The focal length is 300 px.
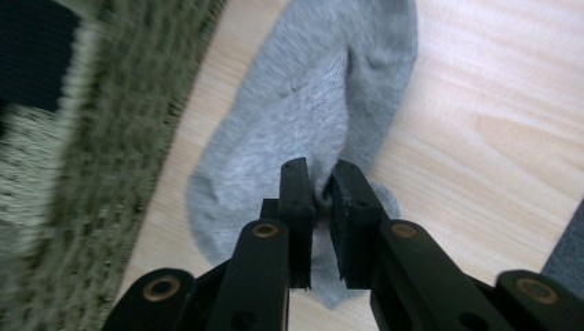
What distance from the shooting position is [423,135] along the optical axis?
0.141 meters

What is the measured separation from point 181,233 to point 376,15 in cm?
14.3

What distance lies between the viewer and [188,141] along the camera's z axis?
6.23 inches

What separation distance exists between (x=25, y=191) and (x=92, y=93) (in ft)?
0.125

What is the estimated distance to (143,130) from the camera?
0.130 metres

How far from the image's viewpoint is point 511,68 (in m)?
0.134

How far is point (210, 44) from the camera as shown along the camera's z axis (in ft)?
0.496

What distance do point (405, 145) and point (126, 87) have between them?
122 mm

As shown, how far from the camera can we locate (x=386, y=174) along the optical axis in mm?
145

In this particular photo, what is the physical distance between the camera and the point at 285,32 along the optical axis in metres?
0.132

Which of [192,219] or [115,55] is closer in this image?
[115,55]

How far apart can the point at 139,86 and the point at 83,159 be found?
0.034 metres

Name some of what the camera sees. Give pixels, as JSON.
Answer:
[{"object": "grey sock", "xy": [310, 124]}]

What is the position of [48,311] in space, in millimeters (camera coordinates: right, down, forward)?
(-99, 59, 122)

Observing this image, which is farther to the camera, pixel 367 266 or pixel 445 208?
pixel 445 208

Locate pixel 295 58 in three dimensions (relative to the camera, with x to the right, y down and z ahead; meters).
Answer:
(0.002, -0.048, 0.132)

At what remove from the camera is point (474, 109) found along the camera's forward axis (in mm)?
137

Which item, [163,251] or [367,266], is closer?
[367,266]
